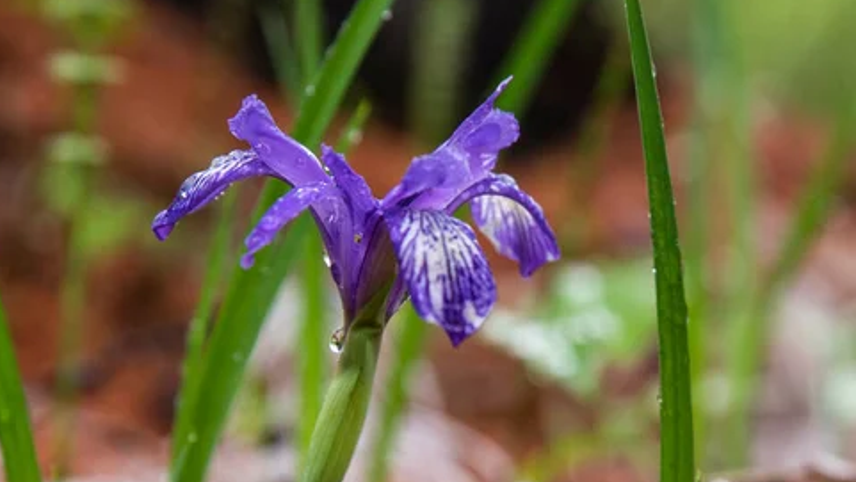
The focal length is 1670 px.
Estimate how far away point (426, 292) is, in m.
0.172
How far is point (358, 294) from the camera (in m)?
0.190
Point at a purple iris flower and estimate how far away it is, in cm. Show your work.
Location: (397, 221)
Edge pixels: (191, 178), (557, 249)
Size in the image = sqrt((557 - 191)**2 + (249 - 178)**2) = 373 px
Actual size ~ 4.2 cm
Depth = focal length * actual size / size in the image = 1670 * 4.2 / 373 = 18.8 cm
